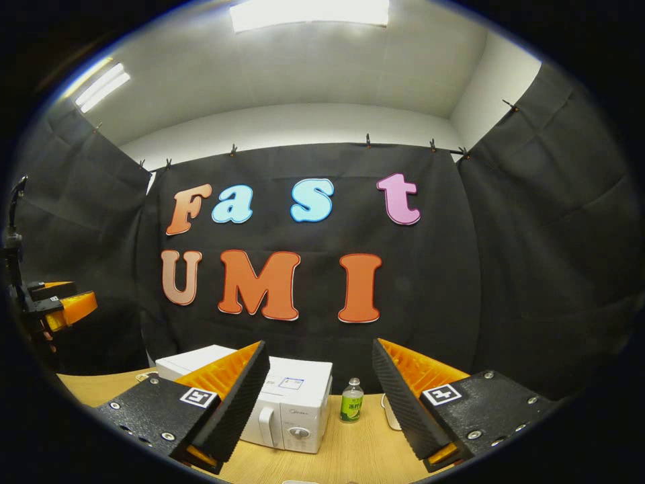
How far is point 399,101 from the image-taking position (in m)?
1.548

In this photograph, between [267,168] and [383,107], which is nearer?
[267,168]

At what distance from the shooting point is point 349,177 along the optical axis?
0.879m

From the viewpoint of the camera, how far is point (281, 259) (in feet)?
2.590

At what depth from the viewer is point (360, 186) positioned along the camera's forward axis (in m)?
0.859

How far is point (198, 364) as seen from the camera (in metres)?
0.383

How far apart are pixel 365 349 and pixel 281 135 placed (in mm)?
1776

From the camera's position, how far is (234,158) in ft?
3.186

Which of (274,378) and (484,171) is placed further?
(484,171)

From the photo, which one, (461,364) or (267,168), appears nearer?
(461,364)

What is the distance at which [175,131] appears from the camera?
5.099 ft

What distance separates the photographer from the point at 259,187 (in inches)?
35.73

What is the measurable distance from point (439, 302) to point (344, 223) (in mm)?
510

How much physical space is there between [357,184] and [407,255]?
388 mm

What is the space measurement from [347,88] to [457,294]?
6.824 ft

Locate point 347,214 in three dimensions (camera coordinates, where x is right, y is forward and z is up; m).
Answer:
(0.099, 0.822, 0.121)

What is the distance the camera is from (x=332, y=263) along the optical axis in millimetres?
770

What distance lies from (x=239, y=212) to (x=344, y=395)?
87.3 cm

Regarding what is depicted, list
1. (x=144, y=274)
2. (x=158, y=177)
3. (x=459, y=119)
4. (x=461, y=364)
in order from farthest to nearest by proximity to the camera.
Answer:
(x=459, y=119) → (x=158, y=177) → (x=144, y=274) → (x=461, y=364)

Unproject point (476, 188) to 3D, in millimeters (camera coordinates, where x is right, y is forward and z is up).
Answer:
(719, 775, 289)

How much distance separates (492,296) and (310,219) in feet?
2.692

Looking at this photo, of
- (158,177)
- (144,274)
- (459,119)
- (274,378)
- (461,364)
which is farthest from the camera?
(459,119)

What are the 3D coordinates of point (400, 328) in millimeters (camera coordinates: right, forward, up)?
(289, 683, -357)
